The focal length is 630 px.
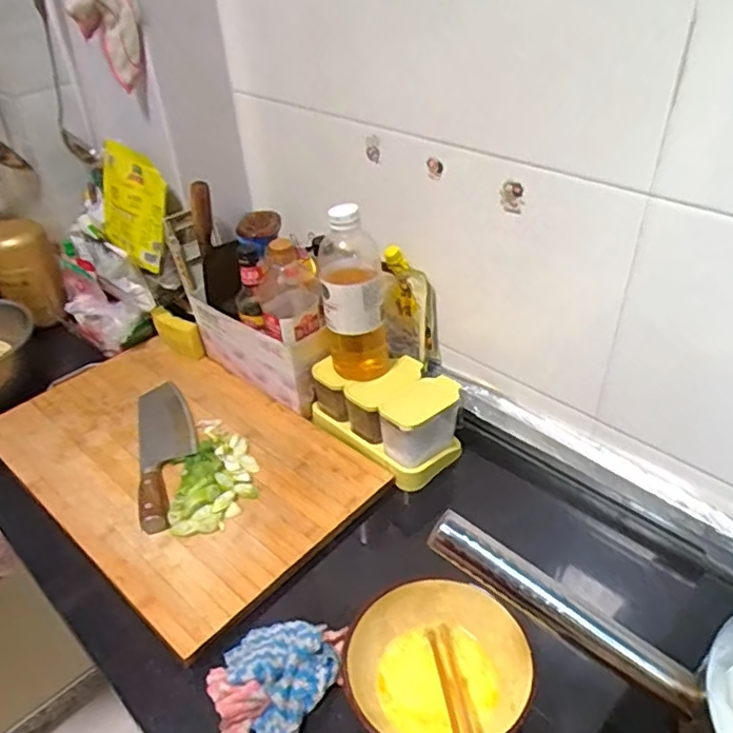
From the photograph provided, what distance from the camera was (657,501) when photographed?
753 mm

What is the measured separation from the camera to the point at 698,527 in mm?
706

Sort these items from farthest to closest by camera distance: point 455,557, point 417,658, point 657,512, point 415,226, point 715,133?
point 415,226 → point 657,512 → point 417,658 → point 715,133 → point 455,557

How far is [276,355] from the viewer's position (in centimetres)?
87.7

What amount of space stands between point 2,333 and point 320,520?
0.638 m

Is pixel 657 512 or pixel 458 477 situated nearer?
pixel 657 512

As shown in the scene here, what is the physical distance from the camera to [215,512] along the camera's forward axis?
772mm

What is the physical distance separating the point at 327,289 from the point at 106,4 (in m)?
0.399

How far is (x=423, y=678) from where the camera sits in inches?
23.54

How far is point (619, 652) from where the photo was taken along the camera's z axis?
432 mm

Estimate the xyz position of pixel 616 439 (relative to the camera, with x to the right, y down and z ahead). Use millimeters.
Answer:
(307, 90, 769)

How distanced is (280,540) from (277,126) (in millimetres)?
611

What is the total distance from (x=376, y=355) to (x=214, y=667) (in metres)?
0.426

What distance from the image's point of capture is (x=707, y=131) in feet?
1.837

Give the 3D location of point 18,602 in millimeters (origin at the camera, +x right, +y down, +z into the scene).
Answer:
(-585, 398, 1056)

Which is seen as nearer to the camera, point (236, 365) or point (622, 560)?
point (622, 560)

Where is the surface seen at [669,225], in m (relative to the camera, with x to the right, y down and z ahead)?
(0.294, -0.136, 0.613)

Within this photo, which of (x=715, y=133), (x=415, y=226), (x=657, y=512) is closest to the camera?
(x=715, y=133)

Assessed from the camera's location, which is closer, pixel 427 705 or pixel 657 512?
pixel 427 705

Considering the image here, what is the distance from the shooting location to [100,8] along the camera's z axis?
2.381 ft

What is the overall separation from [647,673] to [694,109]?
46.5cm

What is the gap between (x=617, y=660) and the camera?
1.426ft

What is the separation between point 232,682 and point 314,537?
18.2cm
